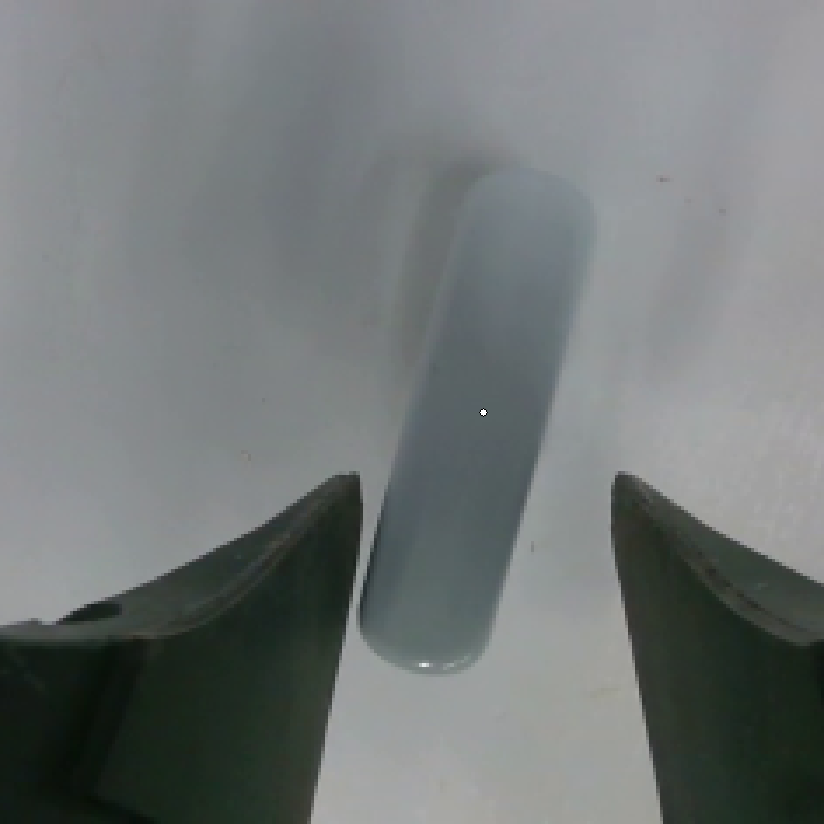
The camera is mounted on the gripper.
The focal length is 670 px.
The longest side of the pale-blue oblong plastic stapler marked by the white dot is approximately 4.5 inches.
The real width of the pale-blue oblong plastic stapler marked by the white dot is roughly 1.2 inches.
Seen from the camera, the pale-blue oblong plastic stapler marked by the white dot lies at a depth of 5.6 inches.
